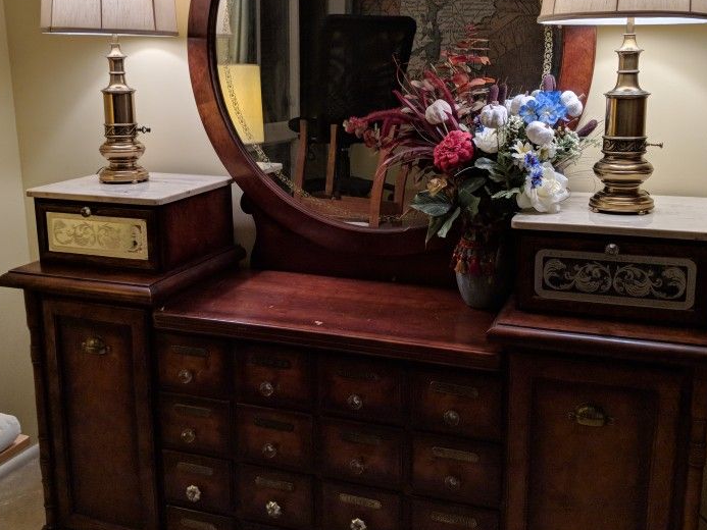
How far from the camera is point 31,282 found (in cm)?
192

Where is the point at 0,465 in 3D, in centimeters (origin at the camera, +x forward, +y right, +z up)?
(243, -106, -60)

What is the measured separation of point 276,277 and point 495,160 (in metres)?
0.70

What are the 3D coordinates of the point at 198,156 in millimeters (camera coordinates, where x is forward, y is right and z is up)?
(2236, -431, 303)

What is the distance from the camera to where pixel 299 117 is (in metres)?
2.06

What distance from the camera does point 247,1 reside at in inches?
81.0

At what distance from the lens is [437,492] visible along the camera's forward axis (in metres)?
1.72

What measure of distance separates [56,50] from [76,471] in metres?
1.21

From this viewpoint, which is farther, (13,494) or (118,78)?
(13,494)

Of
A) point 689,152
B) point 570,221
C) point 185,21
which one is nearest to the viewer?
point 570,221

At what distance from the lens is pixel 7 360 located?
8.57 ft

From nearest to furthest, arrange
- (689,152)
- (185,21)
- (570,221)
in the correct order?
(570,221) → (689,152) → (185,21)

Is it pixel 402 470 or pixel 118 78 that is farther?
pixel 118 78

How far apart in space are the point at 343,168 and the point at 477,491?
83 centimetres

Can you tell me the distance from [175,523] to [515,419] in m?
0.92

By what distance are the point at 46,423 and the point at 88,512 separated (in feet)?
0.86

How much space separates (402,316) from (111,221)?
72cm

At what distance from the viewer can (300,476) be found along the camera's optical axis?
1839 mm

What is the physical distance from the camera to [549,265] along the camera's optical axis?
1.55m

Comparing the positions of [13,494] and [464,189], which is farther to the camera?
[13,494]

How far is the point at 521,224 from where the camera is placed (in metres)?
1.54

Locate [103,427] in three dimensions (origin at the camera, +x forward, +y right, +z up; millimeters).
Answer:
(1997, -614, -399)

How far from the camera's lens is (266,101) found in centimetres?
210
